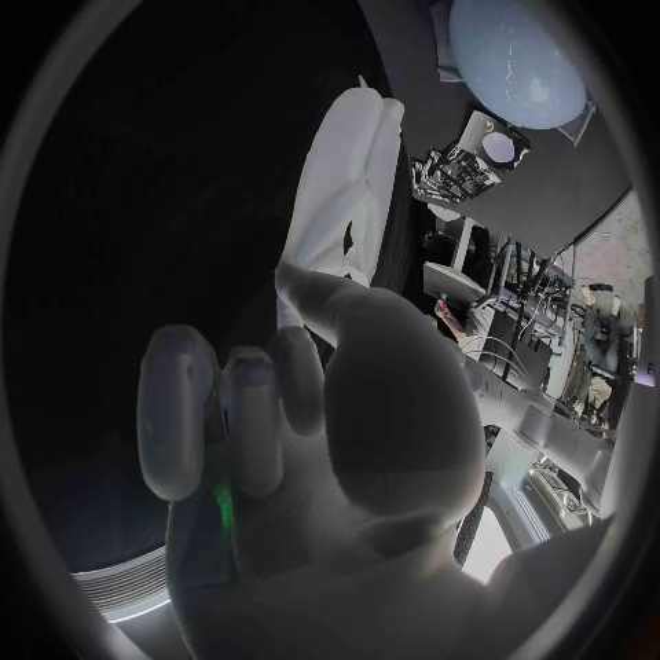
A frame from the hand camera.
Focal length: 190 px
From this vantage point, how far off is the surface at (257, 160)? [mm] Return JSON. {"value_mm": 392}
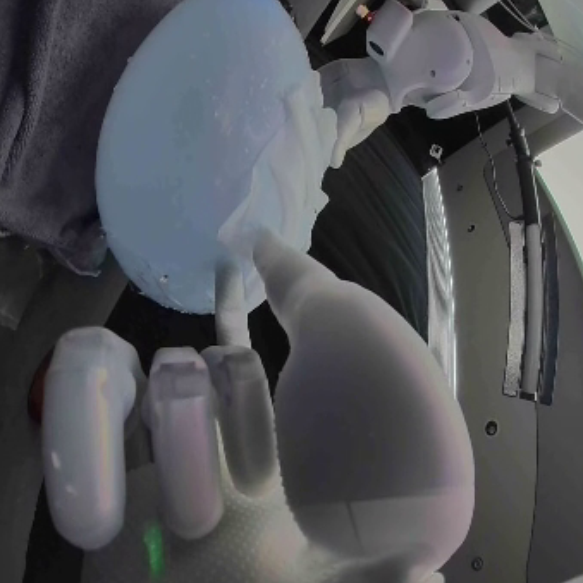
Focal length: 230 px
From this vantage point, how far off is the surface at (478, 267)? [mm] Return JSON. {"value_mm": 1461}
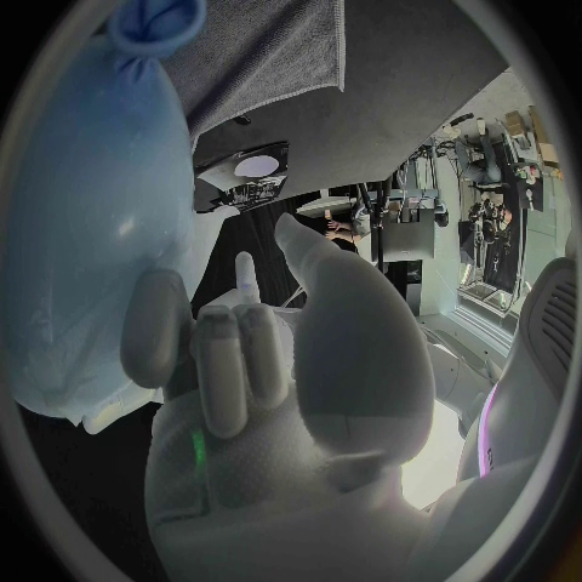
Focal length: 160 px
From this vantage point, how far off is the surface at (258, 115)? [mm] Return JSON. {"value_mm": 143}
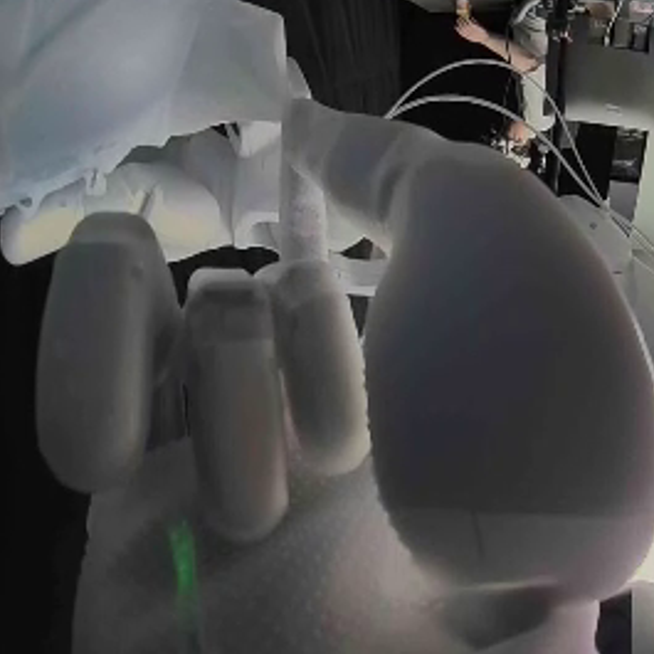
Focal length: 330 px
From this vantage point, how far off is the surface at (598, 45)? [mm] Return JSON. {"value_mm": 748}
